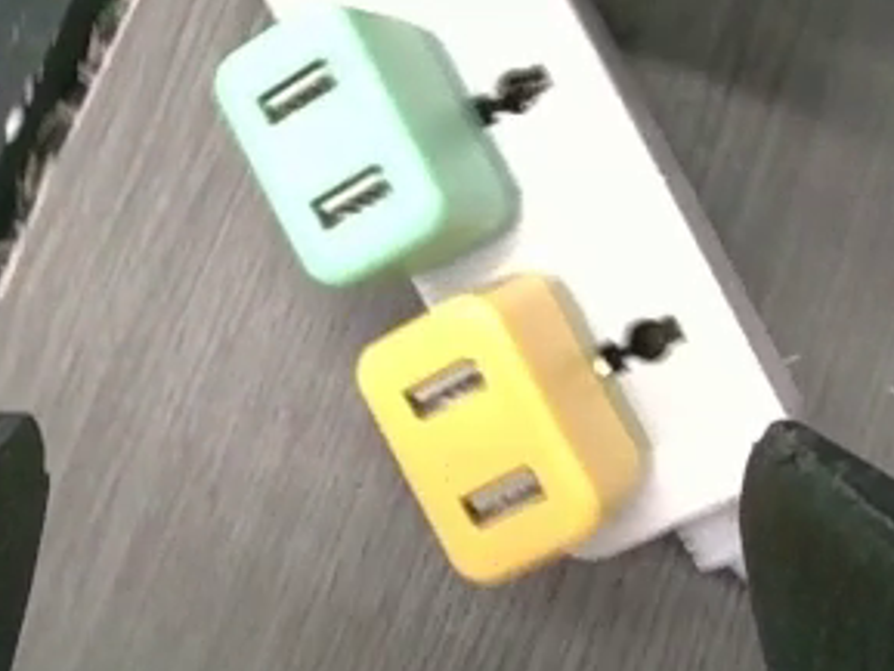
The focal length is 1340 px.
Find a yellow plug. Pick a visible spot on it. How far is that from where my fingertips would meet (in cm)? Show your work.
Where the fingertips would meet: at (380, 448), depth ≈ 14.9 cm
Yellow plug: at (484, 391), depth ≈ 19.5 cm
Forward = object depth − fingertip depth = 19.5 − 14.9 = 4.6 cm
Right of the fingertips ≈ 1.4 cm
Down from the fingertips ≈ -0.3 cm
Total distance = √(forward² + right² + down²) = √(4.6² + 1.4² + (-0.3)²) = 4.8 cm
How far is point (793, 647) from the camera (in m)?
0.13
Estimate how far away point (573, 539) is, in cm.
19.4
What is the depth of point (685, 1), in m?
0.29
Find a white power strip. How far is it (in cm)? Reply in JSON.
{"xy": [610, 236], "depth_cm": 23.7}
